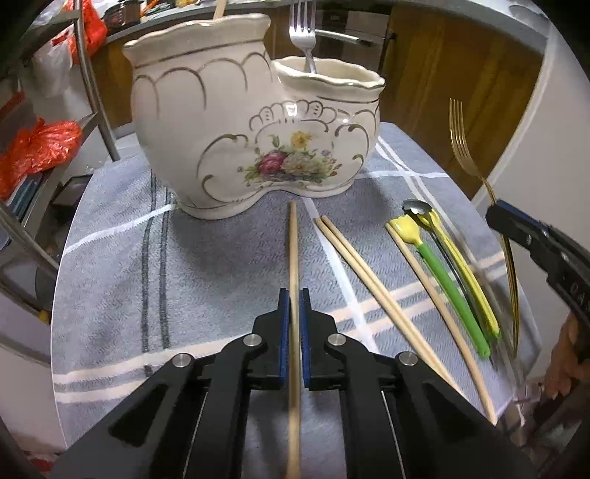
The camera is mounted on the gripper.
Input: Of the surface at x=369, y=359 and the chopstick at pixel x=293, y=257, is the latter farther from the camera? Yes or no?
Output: yes
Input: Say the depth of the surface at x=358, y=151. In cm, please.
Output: 13.8 centimetres
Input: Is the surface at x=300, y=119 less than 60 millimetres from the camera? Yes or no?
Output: no
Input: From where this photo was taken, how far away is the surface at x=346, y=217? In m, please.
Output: 0.172 metres
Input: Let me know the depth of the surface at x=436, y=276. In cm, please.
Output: 14.4 centimetres
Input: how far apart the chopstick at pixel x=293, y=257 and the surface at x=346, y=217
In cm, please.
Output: 5.6 centimetres
